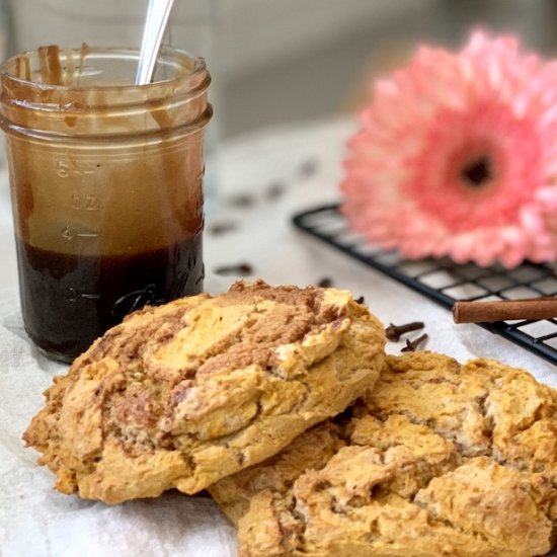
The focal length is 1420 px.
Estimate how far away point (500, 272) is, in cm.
53.4
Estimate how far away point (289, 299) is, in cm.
39.4
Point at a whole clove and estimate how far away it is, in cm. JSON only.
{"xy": [235, 269], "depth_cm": 55.1}
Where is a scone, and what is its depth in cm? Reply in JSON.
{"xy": [203, 388], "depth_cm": 36.1}
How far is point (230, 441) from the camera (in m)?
0.360
